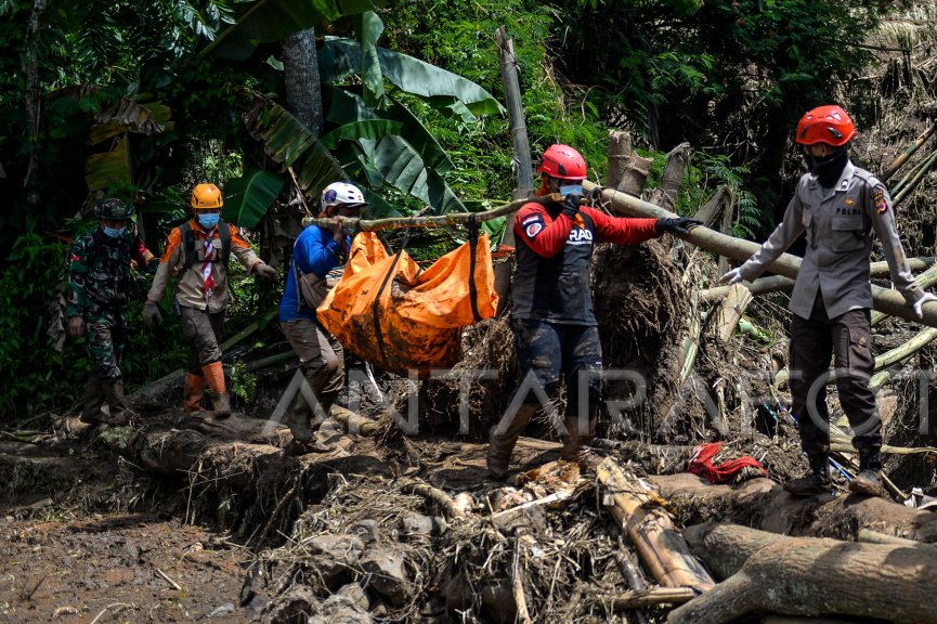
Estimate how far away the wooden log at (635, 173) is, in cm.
885.9
